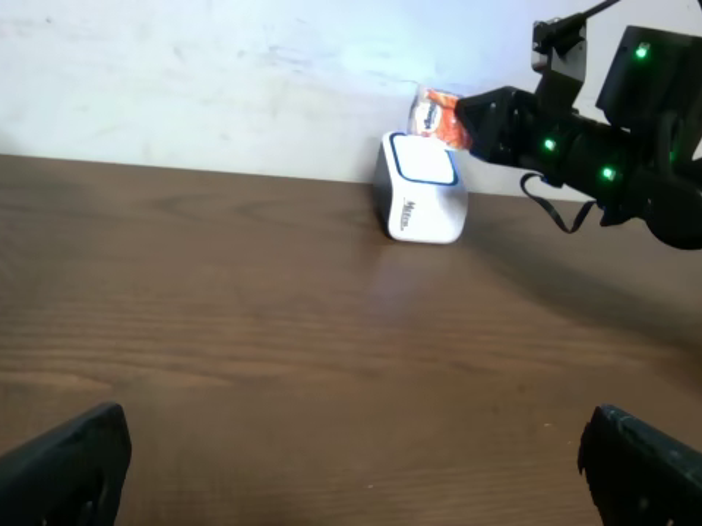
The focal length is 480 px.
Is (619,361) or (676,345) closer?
(619,361)

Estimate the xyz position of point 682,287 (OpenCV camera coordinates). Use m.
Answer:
(0.400, 0.029, 0.566)

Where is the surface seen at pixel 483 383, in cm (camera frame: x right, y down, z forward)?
(10.1, 9.2, 36.1)

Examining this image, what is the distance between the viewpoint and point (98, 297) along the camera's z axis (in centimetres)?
36.2

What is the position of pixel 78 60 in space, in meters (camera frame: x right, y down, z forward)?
(-0.283, -0.210, 0.491)

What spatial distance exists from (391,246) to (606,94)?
0.804 ft

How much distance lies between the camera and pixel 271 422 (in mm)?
296

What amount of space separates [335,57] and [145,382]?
1.353ft

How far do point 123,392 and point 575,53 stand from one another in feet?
1.445

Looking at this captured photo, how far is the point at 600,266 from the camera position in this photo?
1.870ft

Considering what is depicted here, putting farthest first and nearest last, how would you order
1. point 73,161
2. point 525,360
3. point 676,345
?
point 73,161, point 676,345, point 525,360

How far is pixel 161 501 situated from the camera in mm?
242

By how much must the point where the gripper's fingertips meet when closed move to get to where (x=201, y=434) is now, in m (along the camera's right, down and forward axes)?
(-0.088, 0.067, 0.184)

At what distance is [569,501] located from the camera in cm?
28.7

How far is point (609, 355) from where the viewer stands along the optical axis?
1.379ft

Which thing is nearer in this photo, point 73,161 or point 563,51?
point 563,51

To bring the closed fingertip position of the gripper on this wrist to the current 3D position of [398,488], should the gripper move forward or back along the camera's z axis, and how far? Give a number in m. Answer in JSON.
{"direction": "forward", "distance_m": 0.178}

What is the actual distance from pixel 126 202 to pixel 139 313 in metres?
0.181

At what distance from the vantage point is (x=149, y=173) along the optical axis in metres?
0.554

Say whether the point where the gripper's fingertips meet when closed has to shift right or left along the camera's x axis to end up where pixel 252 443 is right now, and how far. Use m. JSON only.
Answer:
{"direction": "left", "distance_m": 0.058}

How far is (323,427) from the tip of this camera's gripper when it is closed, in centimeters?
21.7

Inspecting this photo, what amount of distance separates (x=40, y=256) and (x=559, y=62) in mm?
465

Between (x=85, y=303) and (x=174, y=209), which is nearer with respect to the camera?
(x=85, y=303)

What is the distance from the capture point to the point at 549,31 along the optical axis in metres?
0.399

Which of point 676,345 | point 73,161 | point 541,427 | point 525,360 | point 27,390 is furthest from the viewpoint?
point 73,161

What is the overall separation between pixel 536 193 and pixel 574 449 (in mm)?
472

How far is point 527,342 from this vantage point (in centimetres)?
41.4
